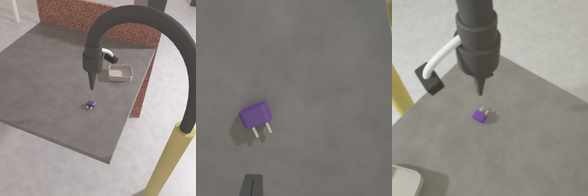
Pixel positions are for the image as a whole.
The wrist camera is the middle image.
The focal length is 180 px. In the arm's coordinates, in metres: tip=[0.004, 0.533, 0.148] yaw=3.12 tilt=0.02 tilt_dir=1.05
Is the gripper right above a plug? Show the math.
Plug: at (256, 116)
Where the gripper would land: (261, 122)
Error right in the image ≈ -0.006 m
Error up in the image ≈ 0.008 m
Image right, in the arm's axes = (cos(yaw), sin(yaw)) = (cos(3.12), sin(3.12)) = (-1.000, 0.022)
Image up, in the arm's axes = (-sin(yaw), cos(yaw)) = (-0.022, -1.000)
Move = error right × image right + error up × image up = -0.006 × (-1.000, 0.022) + 0.008 × (-0.022, -1.000) = (0.006, -0.008) m
Goal = tip + move = (0.004, 0.533) + (0.006, -0.008) = (0.010, 0.525) m
Distance to move = √(0.006² + (-0.008)²) = 0.010 m
Lined up (within 0.02 m)? 0.010 < 0.02, so yes
